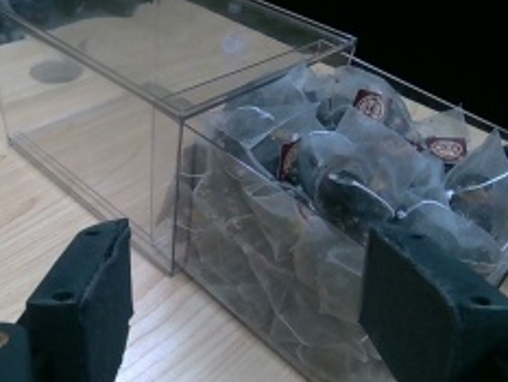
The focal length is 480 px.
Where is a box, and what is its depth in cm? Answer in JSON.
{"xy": [134, 51], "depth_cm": 41.1}
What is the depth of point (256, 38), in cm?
34.4
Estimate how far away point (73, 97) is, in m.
0.267
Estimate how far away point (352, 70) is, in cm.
26.8
